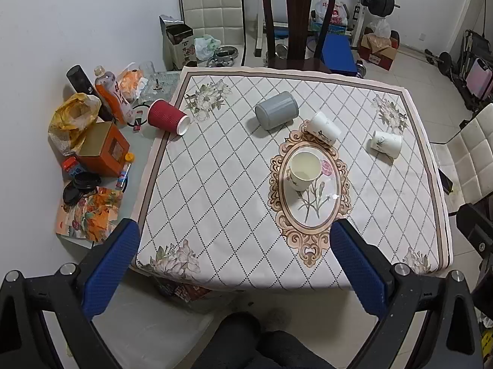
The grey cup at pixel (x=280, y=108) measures 3 inches across.
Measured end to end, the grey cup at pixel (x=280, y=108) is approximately 5 inches.
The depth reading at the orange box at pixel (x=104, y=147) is 21 inches.
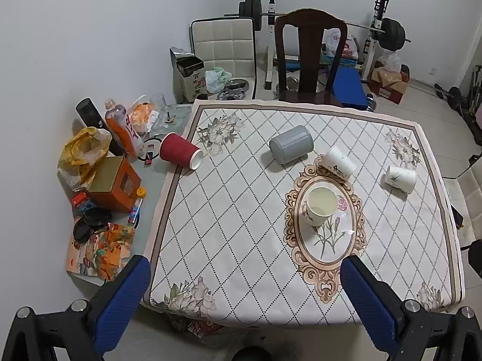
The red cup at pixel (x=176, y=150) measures 3 inches across.
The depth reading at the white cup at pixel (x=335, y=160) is 23 inches.
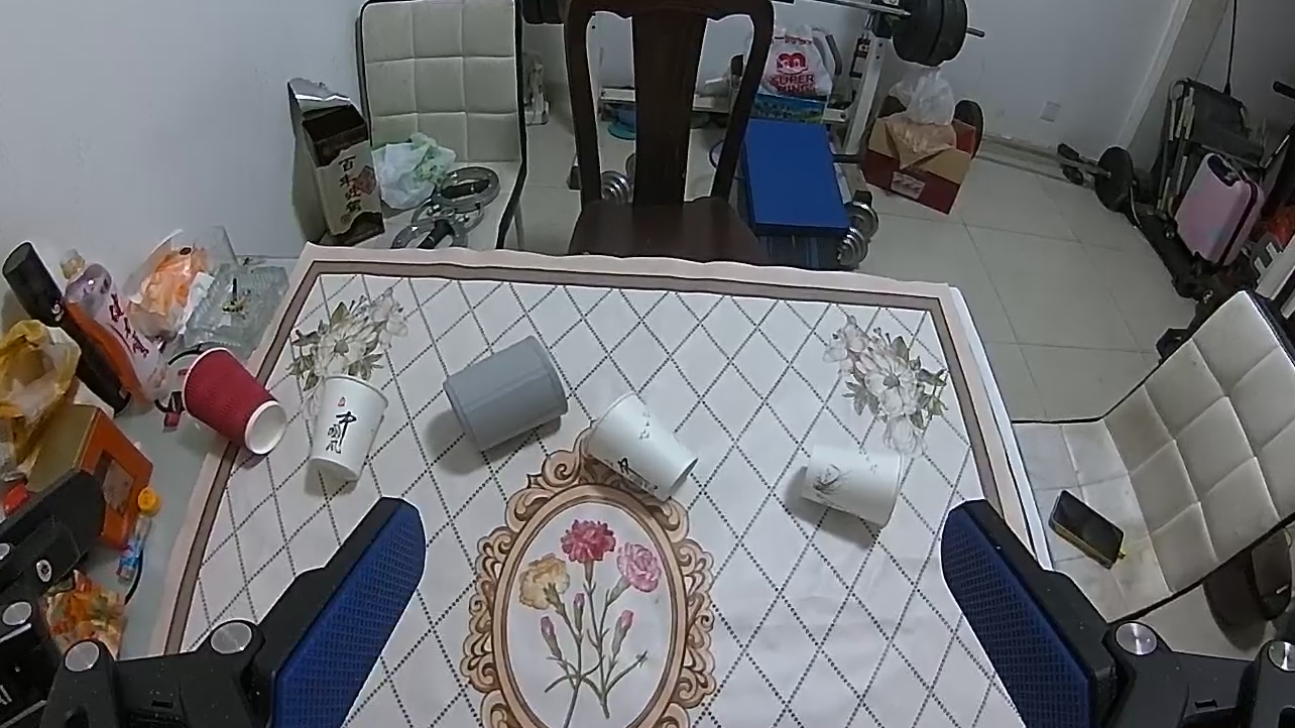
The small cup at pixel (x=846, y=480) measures 2 inches across.
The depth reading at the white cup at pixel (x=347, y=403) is 21 inches.
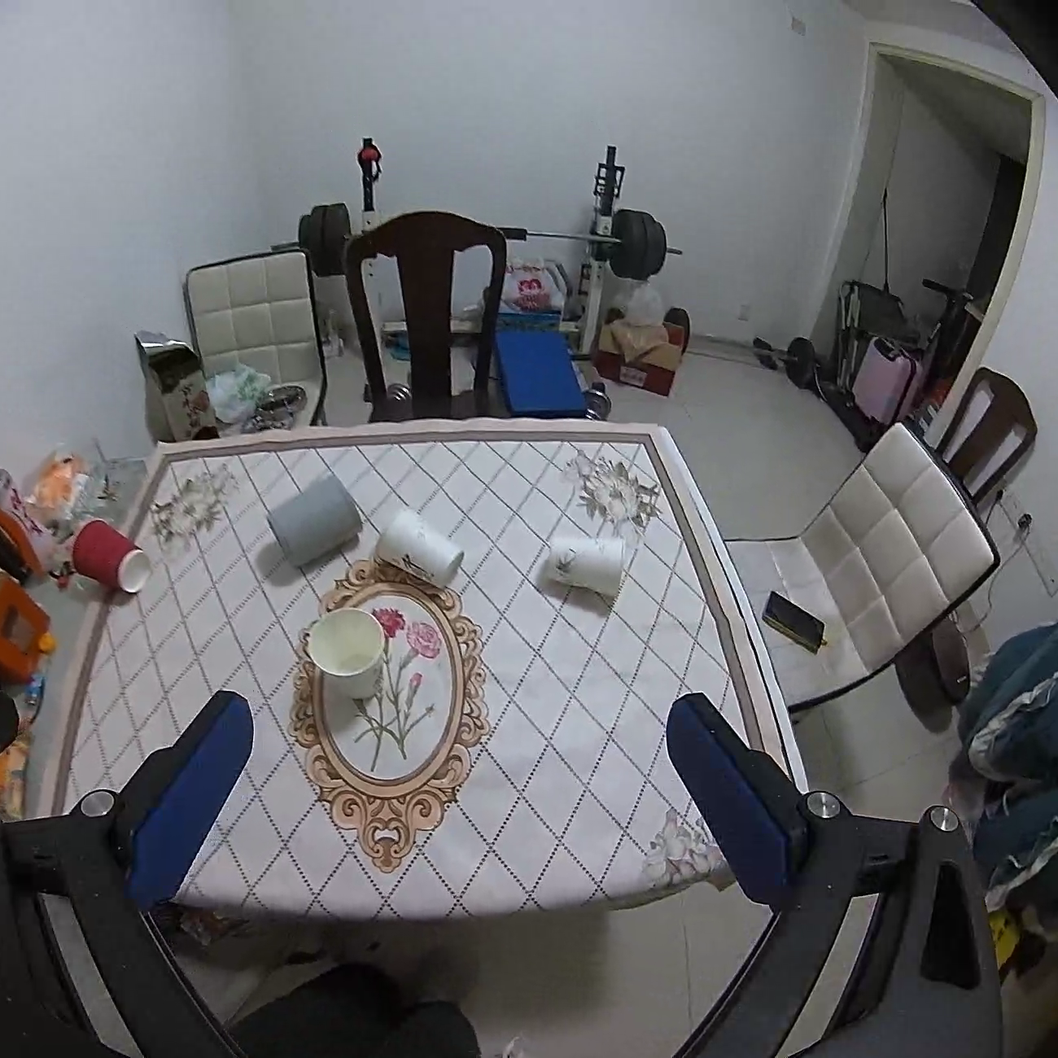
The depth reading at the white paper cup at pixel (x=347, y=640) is 19 inches.
